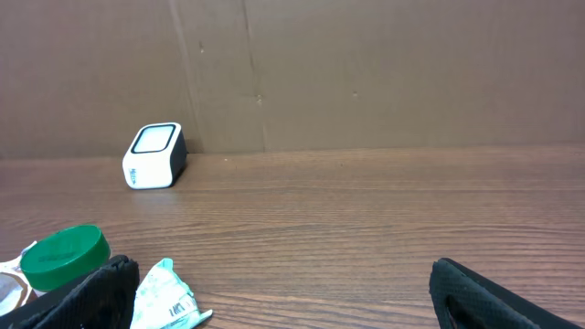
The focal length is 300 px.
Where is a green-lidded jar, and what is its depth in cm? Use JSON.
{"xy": [71, 251], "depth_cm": 27.4}
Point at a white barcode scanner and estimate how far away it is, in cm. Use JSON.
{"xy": [153, 163], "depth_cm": 53.1}
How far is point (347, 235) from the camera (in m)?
0.382
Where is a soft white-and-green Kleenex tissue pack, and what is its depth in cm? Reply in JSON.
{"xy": [165, 304], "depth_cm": 27.6}
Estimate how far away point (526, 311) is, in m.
0.062
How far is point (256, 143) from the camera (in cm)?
65.9
